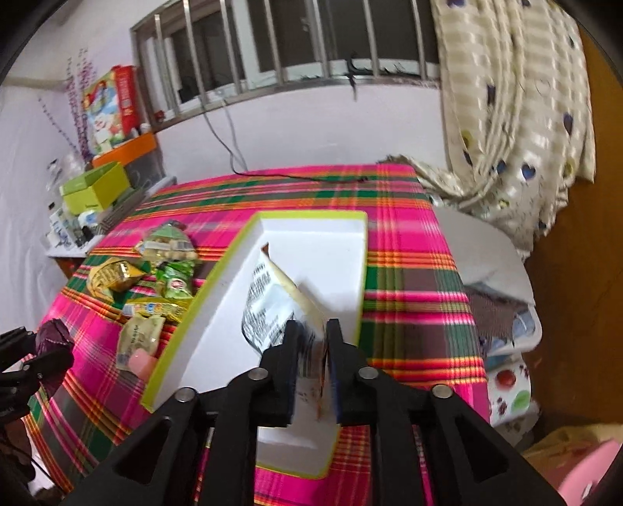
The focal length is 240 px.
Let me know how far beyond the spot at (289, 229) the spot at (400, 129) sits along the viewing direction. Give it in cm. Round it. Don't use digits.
Twenty-five centimetres
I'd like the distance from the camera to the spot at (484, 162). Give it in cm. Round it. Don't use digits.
Forty-seven centimetres
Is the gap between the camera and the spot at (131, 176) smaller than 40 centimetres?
Nope
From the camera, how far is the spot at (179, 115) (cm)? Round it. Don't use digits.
Sixty-six centimetres
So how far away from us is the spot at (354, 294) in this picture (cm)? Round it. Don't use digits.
Twenty-three centimetres
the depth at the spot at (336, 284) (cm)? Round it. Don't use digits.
Twenty-five centimetres
